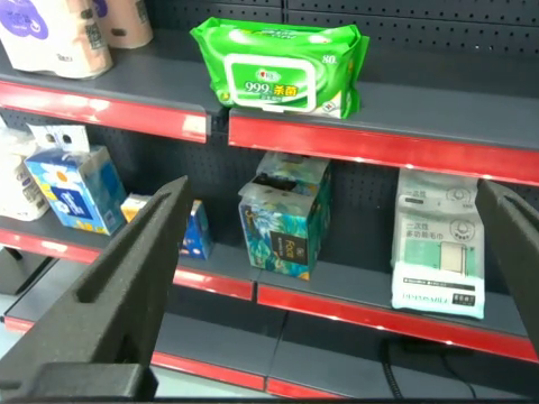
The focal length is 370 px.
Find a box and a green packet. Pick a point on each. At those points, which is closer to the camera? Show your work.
Box: pixel (74, 174), depth ≈ 70.7 cm
Green packet: pixel (283, 67), depth ≈ 42.7 cm
Depths: 42.7 < 70.7
Closer: green packet
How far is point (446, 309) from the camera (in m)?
0.687
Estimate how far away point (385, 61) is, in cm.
62.3
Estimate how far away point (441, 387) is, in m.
0.951
